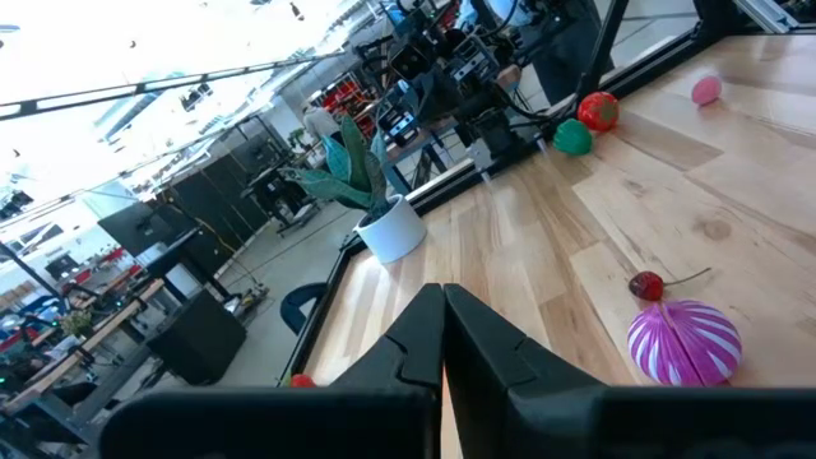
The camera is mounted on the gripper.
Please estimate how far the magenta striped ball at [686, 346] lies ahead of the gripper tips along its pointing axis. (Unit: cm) 8.8cm
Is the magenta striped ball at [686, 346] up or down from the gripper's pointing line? down
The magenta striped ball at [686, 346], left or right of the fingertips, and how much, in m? 0.136m to the right
